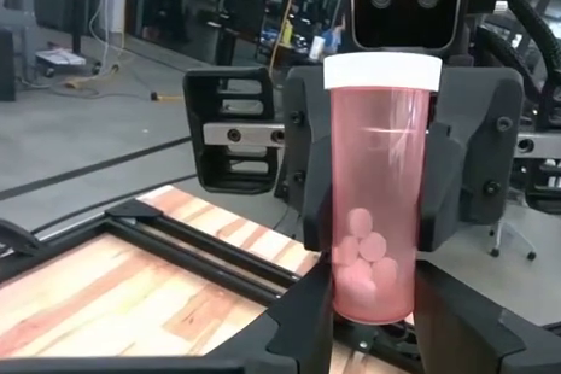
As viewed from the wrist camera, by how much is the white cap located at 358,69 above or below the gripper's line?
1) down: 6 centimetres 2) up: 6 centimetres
2
